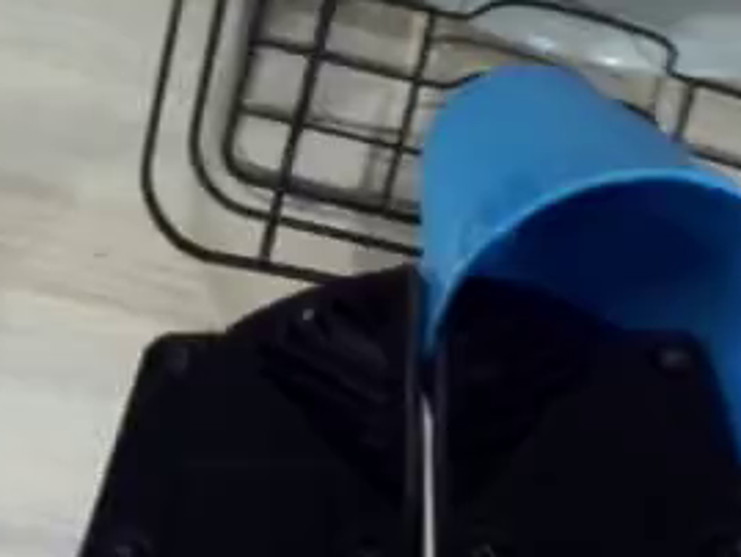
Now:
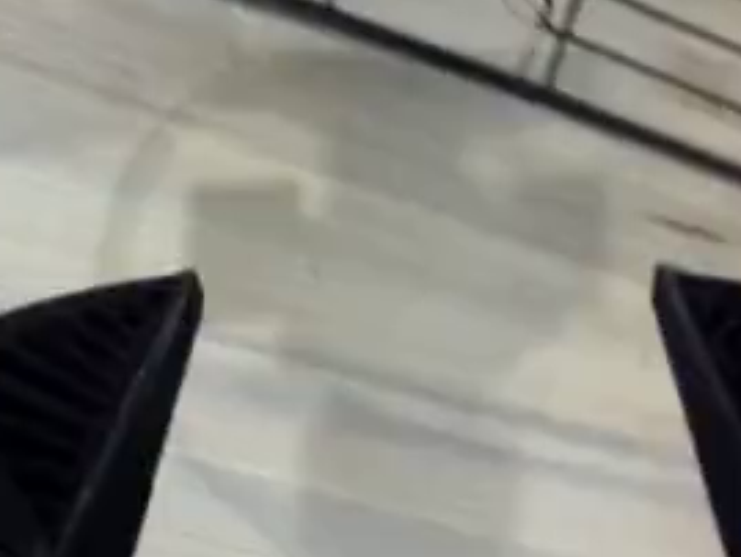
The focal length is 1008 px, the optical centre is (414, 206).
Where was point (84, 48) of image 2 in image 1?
[128, 271]
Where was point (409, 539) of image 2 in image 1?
out of view
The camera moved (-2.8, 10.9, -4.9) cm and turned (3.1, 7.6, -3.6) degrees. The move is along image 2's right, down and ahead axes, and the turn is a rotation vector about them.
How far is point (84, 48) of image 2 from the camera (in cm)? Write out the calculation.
Same point in image 1: (128, 271)
Lens distortion: small
Without the rotation = (128, 271) rotated by (-3.1, -7.6, 3.6) degrees = (-30, 307)
Shift in y = 307 - 48 = 259 px
Pixels from centre = 307 - 206 = 101 px
Depth = (focal length * move down - pixels from centre * move ahead) / shift = (1008 * 10.9 - 101 * (-4.9)) / 259 = (10987.2 - (-494.9)) / 259 = 11482.1 / 259 = 44.3 cm
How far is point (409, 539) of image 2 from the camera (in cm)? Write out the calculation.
Same point in image 1: out of view, so can't triangulate
Depth ~ 49.9 cm
